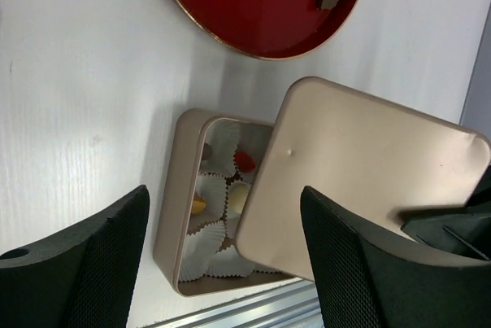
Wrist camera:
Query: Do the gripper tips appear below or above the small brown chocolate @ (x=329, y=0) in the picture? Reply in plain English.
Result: The gripper tips appear below the small brown chocolate @ (x=329, y=0) in the picture.
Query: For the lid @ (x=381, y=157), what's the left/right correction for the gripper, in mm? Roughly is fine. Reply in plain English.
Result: 130 mm to the right.
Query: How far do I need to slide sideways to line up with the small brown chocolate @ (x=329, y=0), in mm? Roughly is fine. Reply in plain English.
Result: For the small brown chocolate @ (x=329, y=0): 123 mm to the right.
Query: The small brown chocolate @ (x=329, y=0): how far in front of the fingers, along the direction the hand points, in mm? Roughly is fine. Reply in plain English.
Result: Something like 303 mm.
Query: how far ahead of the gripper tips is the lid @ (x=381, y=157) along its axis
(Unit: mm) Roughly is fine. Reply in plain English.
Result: I'd say 87 mm.
